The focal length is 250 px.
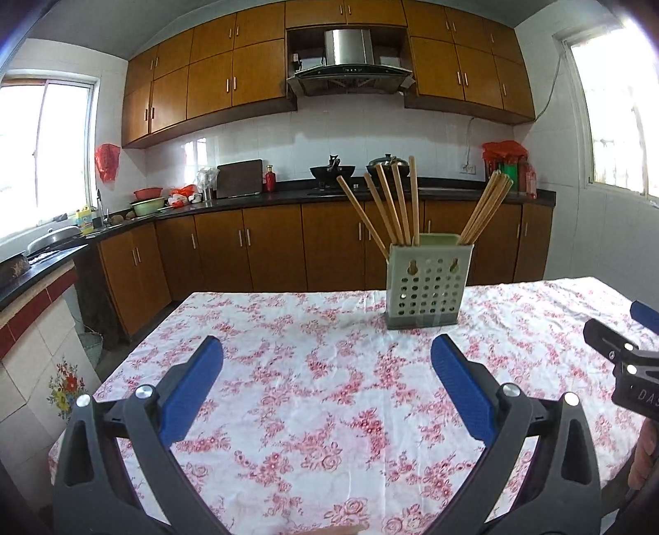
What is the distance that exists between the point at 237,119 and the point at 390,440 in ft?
7.393

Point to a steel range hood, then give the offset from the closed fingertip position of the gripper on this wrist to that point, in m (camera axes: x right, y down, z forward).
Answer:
(349, 62), offset (0.150, -1.483, 1.203)

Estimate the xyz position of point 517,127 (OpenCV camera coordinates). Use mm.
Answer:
(1735, -1293, 1554)

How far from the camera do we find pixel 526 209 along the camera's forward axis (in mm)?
1362

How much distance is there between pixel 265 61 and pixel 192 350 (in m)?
1.872

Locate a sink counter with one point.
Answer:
(103,228)

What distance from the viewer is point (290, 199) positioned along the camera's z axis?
147.0cm

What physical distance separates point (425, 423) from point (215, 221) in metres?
1.631

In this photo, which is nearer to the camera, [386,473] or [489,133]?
[386,473]

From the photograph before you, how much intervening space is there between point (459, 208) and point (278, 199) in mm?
1139

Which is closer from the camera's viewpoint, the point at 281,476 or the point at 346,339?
the point at 281,476

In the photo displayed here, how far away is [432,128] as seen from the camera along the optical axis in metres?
1.741

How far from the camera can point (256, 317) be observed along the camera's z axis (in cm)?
45.0

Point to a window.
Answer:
[50,144]

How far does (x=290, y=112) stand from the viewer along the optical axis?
1771mm

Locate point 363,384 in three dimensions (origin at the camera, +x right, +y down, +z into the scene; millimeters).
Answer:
(44, 141, 286)

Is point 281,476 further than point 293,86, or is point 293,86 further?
point 293,86

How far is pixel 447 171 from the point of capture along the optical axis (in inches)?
72.85

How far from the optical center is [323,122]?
1791mm

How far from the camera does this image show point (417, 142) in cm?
179.4
